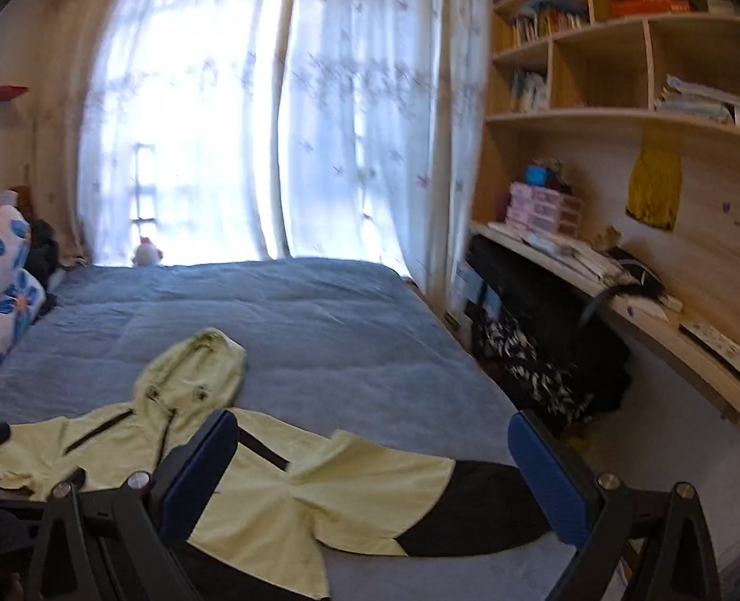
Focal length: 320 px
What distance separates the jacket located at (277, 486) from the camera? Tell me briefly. I'd estimate 0.428 m.
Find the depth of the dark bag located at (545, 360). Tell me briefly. Depth: 0.907 m.
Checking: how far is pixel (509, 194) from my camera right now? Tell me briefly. I'd say 1.217 m.
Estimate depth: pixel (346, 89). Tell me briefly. Around 1.159 m.
